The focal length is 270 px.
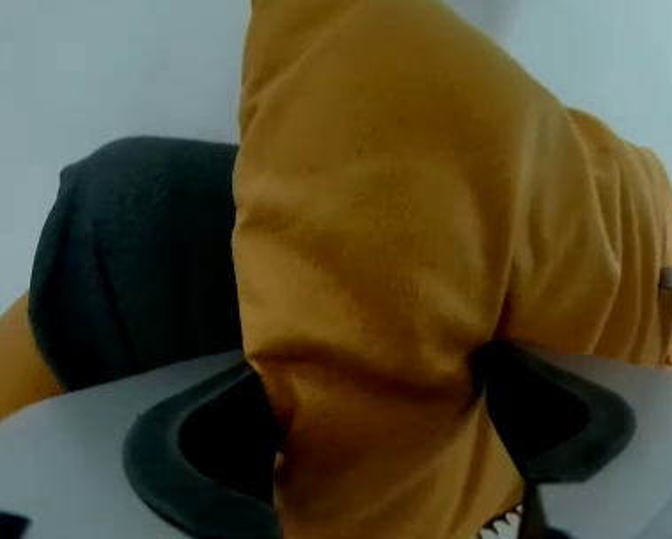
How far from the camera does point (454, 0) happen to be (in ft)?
0.537

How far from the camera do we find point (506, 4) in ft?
0.530

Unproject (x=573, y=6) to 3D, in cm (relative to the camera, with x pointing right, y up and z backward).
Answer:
(29.8, 33.6, -15.1)

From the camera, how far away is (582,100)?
22.9 centimetres

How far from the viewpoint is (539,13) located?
0.536 feet

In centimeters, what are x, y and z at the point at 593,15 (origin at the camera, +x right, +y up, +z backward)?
(34.7, 34.6, -15.3)

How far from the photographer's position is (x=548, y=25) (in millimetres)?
172

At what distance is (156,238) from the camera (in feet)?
0.597

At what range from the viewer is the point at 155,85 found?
0.201 metres

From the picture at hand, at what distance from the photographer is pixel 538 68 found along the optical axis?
204 mm

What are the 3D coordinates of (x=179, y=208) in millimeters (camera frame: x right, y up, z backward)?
(-115, 40, -185)

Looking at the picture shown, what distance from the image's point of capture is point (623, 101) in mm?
228
